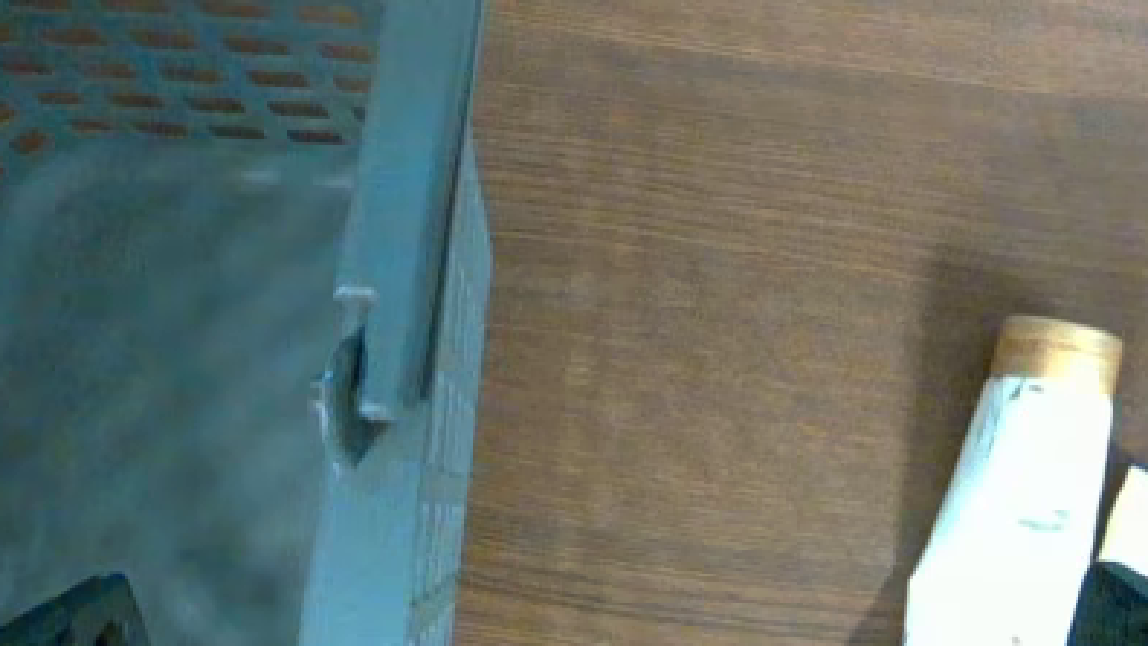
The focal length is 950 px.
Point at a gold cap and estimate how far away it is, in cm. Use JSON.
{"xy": [1053, 349], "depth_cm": 38.6}
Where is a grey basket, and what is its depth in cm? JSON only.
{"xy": [85, 247], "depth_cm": 41.6}
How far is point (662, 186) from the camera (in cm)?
45.6
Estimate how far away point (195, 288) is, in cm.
41.0
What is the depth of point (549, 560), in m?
0.42
